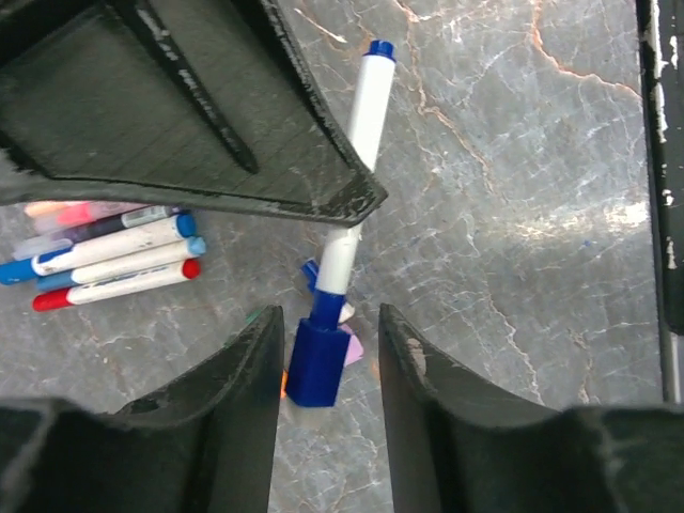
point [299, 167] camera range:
11.3 centimetres
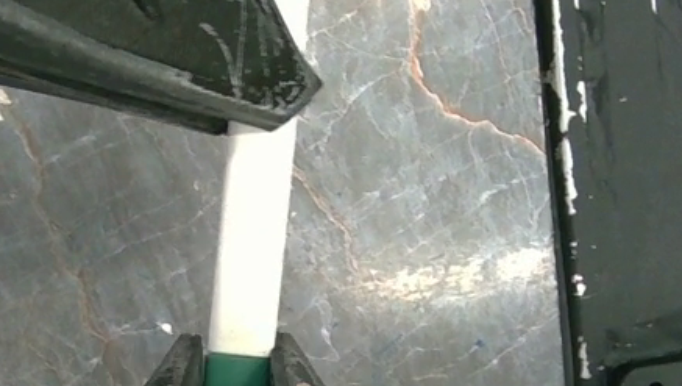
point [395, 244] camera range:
27.6 centimetres
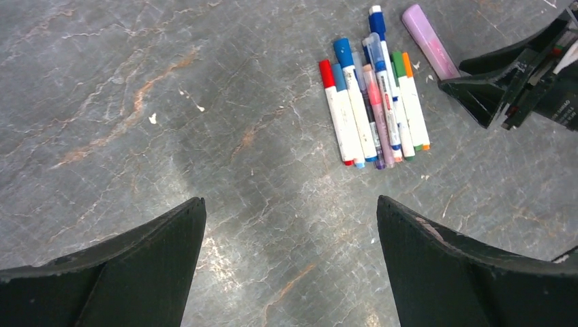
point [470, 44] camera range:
38.9 centimetres
